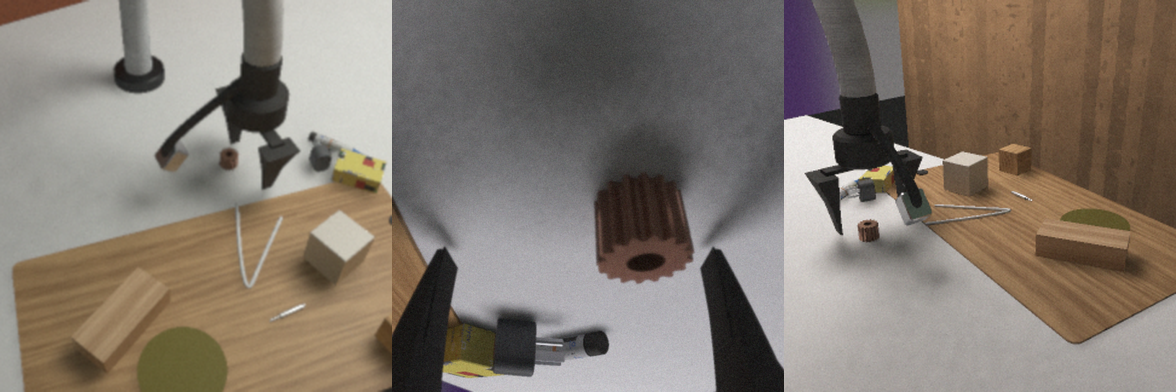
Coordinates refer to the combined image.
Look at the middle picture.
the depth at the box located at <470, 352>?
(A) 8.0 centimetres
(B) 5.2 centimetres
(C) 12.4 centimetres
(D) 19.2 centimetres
(D) 19.2 centimetres
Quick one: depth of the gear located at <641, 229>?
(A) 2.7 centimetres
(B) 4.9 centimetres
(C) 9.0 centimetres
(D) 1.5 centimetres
(C) 9.0 centimetres
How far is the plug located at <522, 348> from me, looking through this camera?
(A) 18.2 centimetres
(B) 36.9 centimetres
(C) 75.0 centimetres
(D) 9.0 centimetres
(A) 18.2 centimetres
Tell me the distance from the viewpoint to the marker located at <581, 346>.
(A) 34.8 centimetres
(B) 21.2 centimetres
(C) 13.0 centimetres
(B) 21.2 centimetres
